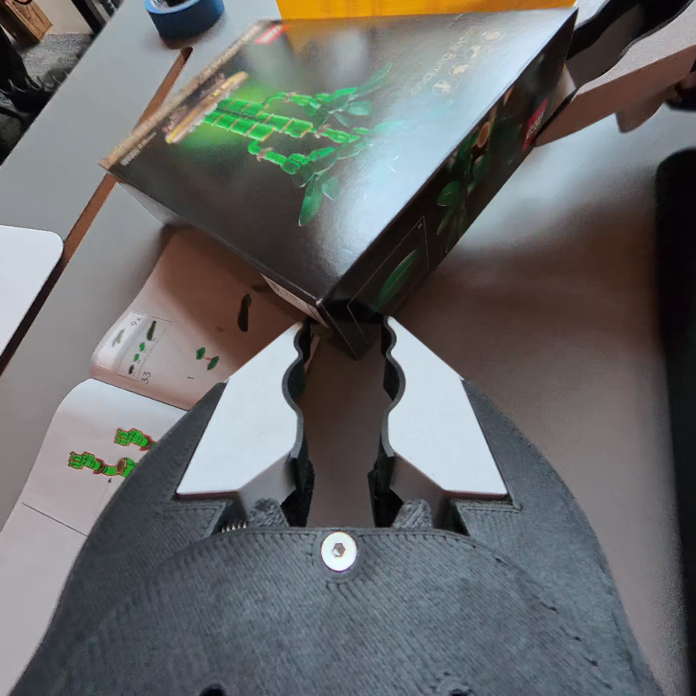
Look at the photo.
I wonder if the surface at (326, 371) is further away from the camera than the surface at (293, 239).
=> yes
For the log: distance between the surface at (326, 371) and the surface at (360, 186)?
=> 126 mm
How far from the camera would you say the surface at (249, 224) is?
=> 144 mm
At what distance from the camera does the surface at (456, 564) appear?
=> 48 mm
Can you tell how far the surface at (443, 173) is from the camera?
=> 129 mm
Give me the range from the camera to the surface at (360, 186).
=> 133 mm
